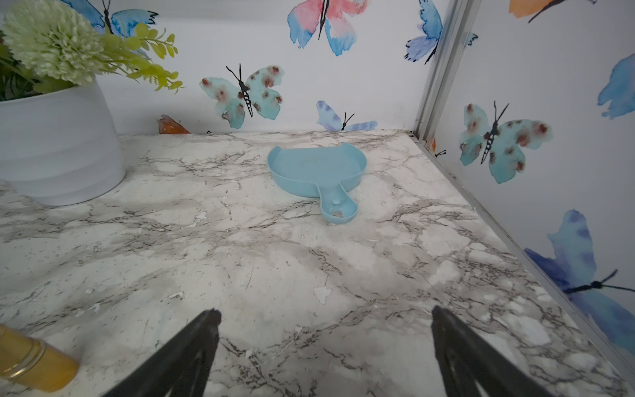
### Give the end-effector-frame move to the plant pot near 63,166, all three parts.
To get to the plant pot near 63,166: 0.269 meters left, 0.011 meters up and 0.156 meters forward.

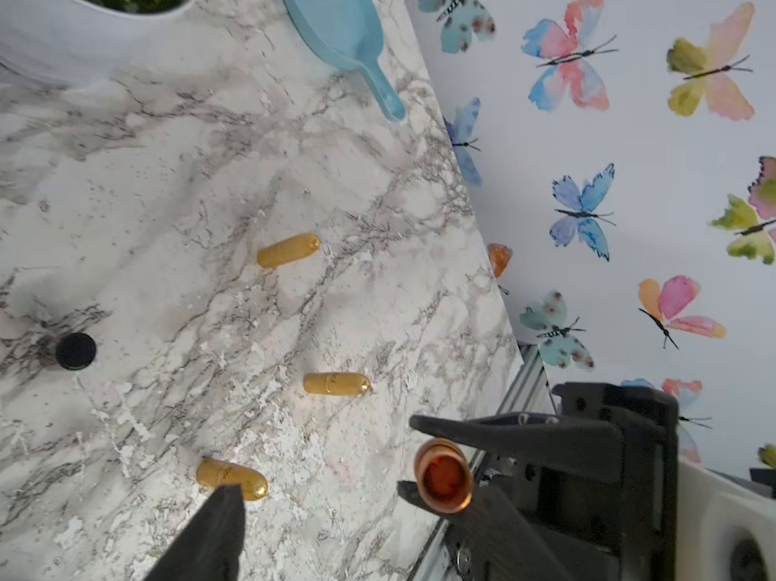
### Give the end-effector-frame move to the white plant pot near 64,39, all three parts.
To get to the white plant pot near 64,39: 0.151 meters left, 0.088 meters up and 0.182 meters forward.

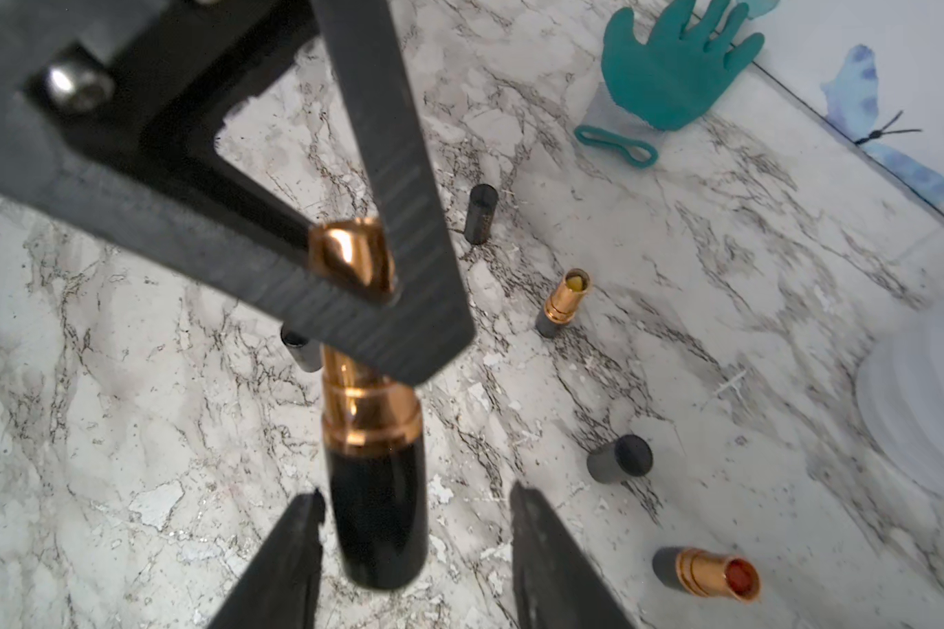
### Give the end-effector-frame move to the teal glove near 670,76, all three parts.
To get to the teal glove near 670,76: 0.233 meters right, 0.039 meters up and 0.376 meters forward.

